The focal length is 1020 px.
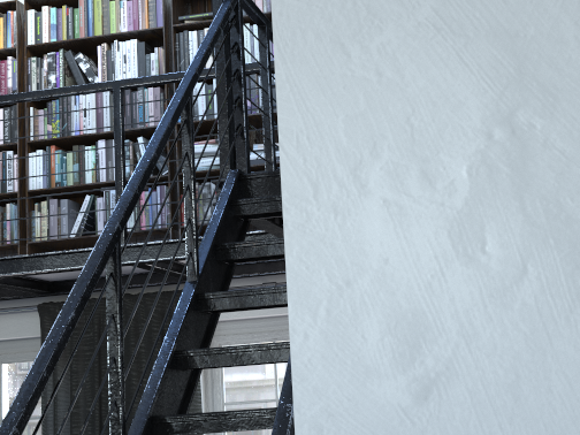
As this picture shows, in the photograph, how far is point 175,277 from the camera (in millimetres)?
5857

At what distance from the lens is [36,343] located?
6.22 m

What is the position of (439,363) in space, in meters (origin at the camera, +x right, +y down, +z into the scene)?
(0.13, 0.13, 0.87)

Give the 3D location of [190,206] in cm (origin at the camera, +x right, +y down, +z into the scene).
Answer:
(-30, -3, 313)

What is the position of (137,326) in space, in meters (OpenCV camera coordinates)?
(-0.85, 0.61, 5.82)

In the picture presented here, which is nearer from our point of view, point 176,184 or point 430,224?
point 430,224

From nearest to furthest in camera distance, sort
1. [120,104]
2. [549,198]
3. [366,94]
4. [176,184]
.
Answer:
[549,198]
[366,94]
[120,104]
[176,184]

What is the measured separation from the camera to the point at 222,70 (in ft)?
12.4

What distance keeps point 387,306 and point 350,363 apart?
0.06 m

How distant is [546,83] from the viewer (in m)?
0.89

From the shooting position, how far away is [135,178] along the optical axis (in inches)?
109

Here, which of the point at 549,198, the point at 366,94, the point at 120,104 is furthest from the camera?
the point at 120,104

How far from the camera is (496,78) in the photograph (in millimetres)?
899

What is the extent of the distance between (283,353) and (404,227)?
1.96 metres

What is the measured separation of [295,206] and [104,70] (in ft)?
17.1

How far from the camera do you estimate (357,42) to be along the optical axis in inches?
37.0

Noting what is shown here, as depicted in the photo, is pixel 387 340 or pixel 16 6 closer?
pixel 387 340

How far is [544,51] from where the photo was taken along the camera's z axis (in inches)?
35.1

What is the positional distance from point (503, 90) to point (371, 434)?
1.06 ft

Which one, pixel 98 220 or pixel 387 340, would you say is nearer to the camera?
pixel 387 340

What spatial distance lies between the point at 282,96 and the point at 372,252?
17cm

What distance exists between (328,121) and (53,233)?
512 cm

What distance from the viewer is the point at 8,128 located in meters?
6.05
